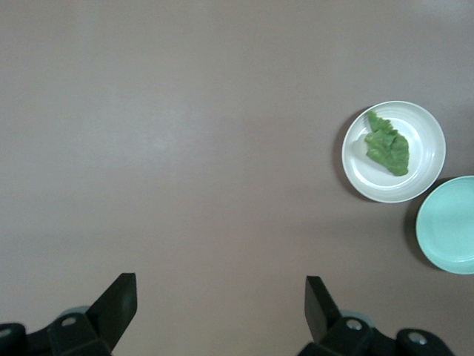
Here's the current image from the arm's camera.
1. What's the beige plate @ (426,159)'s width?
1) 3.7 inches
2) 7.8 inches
2
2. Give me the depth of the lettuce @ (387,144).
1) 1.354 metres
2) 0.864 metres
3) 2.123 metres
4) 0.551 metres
4
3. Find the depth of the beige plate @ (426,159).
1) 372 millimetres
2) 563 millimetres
2
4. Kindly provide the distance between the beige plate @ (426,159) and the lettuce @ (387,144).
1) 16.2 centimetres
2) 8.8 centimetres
2
